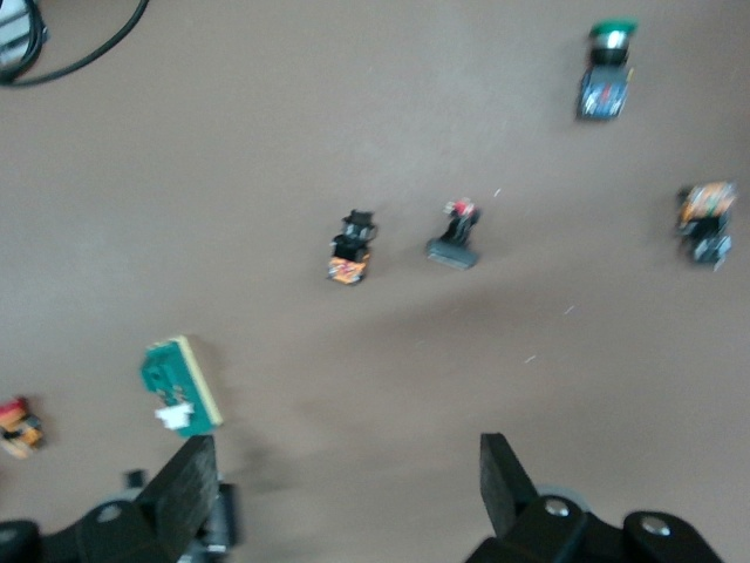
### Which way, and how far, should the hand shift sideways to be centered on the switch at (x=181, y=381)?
21.3cm left

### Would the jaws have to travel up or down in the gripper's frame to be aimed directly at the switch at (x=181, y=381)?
down

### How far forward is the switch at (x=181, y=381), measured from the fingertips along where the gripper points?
35.0cm

